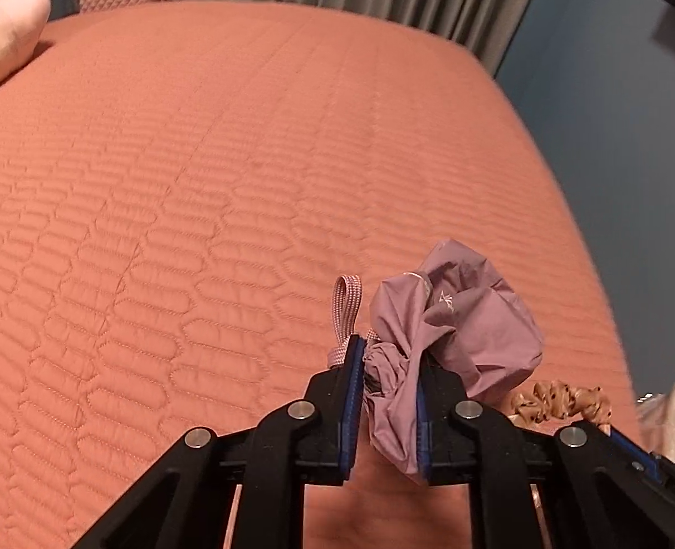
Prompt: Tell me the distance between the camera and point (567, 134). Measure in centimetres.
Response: 99.8 cm

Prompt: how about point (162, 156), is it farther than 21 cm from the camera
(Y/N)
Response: Y

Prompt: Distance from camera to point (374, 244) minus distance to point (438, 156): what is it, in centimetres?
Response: -10.3 cm

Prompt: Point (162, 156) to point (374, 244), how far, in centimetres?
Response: 25.1 cm

